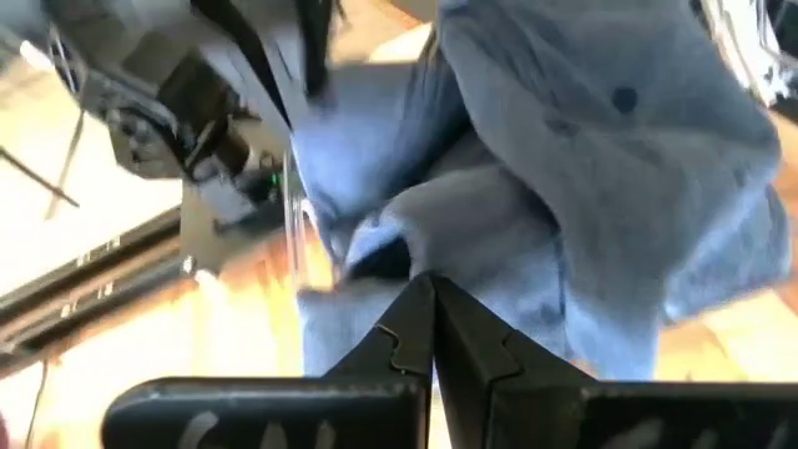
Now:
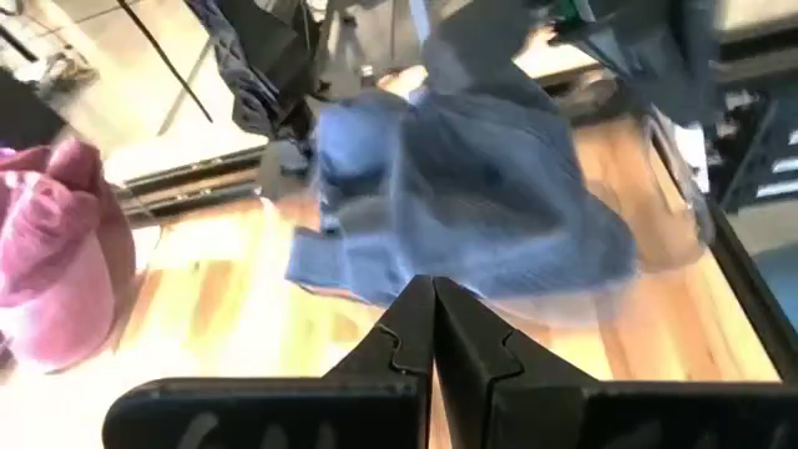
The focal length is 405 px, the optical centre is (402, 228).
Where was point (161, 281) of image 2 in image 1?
[59, 448]
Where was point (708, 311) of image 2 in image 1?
out of view
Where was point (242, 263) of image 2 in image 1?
hidden
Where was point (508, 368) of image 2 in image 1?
on the gripper
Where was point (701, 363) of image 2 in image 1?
out of view
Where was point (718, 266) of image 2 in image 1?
out of view
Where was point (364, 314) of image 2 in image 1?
hidden
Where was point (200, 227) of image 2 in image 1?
[109, 343]
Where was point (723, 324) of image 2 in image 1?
out of view
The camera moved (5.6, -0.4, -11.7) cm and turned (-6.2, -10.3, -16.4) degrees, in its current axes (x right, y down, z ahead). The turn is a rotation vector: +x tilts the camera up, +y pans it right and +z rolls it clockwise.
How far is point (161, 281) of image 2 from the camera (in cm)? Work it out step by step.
Same point in image 1: (59, 448)
Lens distortion: small
Corrected for the turn = (59, 448) rotated by (6.2, 10.3, 16.4) degrees = (144, 294)
Disparity in x = 144 - 161 = -17 px
Pixels from centre = 144 - 402 = -258 px
Depth = (focal length × move right - pixels from centre × move ahead) / disparity = (405 × 5.6 - (-258) × (-11.7)) / (-17) = (2268 - 3018.6) / (-17) = -750.6 / (-17) = 44.2 cm
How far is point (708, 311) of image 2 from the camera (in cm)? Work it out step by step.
Same point in image 1: out of view, so can't triangulate
Depth ≈ 28.3 cm
